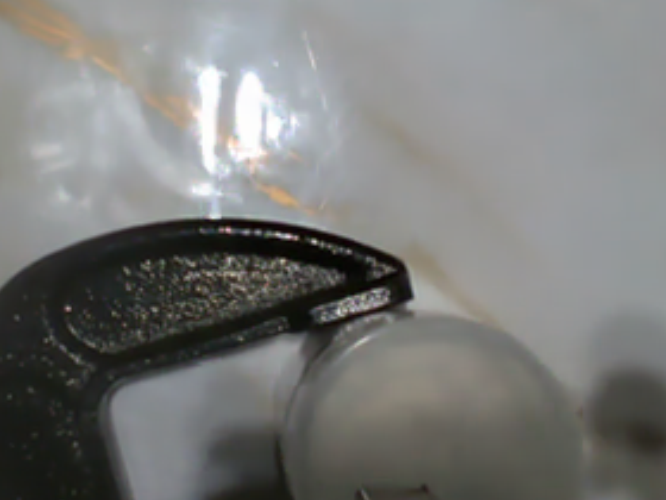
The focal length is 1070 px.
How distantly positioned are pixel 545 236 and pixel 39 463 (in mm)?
164

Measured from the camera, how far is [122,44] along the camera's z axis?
0.321 meters

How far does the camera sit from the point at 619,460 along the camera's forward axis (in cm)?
33.3

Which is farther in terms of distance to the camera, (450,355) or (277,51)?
(277,51)

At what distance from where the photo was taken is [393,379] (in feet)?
0.840

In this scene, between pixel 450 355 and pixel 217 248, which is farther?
pixel 217 248

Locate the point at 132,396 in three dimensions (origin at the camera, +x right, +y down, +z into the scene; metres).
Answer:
(-0.060, 0.044, 0.319)

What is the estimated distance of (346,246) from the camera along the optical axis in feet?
1.016

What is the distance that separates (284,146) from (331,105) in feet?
0.062

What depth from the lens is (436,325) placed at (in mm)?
263

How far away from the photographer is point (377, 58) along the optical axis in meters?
0.328

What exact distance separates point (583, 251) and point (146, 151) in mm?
135

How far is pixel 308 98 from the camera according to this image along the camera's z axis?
326mm

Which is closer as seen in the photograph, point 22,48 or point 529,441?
point 529,441

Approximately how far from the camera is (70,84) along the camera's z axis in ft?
1.046

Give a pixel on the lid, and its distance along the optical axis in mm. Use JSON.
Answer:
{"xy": [429, 415], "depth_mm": 255}

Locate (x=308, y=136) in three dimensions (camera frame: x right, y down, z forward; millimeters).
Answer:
(-8, -34, 326)

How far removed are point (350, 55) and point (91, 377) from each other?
0.404 ft
